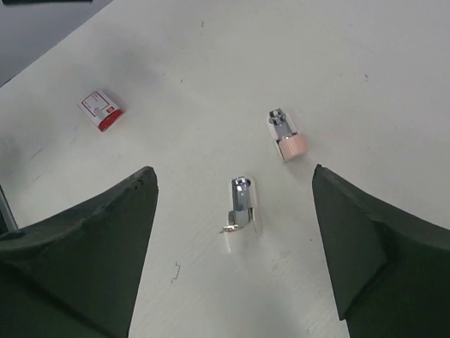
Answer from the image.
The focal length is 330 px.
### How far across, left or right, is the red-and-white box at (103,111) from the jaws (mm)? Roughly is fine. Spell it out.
one hundred eighty-one millimetres to the left

